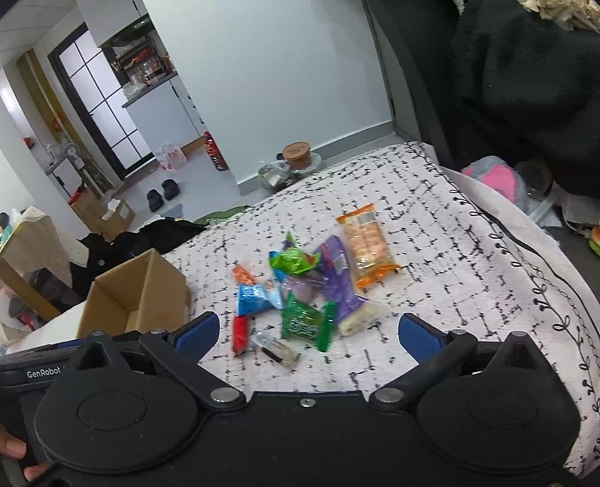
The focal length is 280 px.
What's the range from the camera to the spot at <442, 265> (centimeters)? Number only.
28.1

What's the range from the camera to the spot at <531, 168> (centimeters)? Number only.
28.6

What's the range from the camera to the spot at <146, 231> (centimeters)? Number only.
111.6

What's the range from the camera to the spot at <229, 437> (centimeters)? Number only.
4.3

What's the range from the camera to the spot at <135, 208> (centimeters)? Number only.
196.2

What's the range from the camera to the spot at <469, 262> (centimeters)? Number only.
26.1

